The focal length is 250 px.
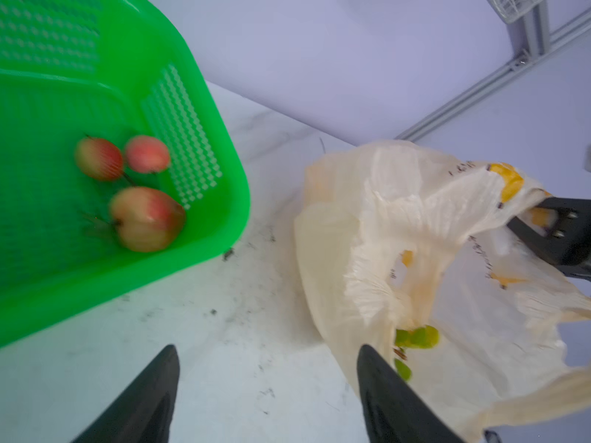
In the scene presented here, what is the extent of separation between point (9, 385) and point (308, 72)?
1.782 ft

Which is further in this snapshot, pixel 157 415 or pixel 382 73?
pixel 382 73

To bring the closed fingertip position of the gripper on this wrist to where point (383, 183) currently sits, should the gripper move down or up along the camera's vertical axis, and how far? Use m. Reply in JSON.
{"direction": "up", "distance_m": 0.085}

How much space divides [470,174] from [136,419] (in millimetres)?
295

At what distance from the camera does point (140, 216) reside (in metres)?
0.203

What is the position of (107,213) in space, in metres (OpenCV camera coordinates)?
(-0.184, -0.007, 0.226)

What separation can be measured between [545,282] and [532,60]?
0.566 metres

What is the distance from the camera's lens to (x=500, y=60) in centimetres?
61.5

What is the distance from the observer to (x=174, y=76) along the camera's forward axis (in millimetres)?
253

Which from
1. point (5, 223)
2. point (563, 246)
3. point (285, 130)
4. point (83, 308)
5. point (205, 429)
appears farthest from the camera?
point (285, 130)

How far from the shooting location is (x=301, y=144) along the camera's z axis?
526 mm

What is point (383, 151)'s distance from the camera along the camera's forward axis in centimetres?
25.7

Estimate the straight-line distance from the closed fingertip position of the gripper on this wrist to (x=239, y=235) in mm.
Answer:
137

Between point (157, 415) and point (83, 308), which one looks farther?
point (83, 308)

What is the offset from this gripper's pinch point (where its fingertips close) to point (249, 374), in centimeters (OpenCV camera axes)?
(-4.2, 10.9, 18.0)

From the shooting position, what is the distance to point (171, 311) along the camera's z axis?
0.242 meters

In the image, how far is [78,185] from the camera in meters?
0.218

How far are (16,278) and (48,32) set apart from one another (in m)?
0.204

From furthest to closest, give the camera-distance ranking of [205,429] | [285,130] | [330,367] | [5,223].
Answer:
[285,130]
[330,367]
[205,429]
[5,223]

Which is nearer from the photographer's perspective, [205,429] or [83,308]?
[83,308]

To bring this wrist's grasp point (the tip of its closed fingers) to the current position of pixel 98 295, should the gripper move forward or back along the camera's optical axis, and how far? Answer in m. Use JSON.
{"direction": "forward", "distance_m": 0.036}

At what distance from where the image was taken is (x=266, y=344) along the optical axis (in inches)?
11.89

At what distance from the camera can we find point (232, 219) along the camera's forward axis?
0.221 meters

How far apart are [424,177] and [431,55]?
0.418m

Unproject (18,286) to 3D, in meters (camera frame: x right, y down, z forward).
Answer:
(-0.211, 0.046, 0.169)

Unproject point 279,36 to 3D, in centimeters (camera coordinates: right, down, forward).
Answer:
(-2.9, -28.1, 40.0)

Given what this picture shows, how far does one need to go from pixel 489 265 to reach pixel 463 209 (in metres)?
0.092
